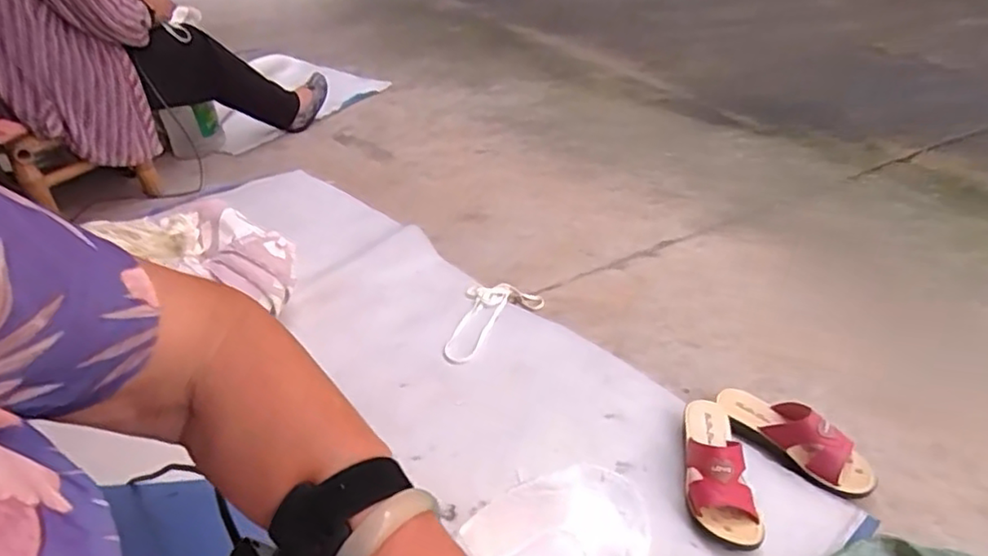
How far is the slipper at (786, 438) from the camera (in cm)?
92.4
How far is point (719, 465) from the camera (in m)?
0.843
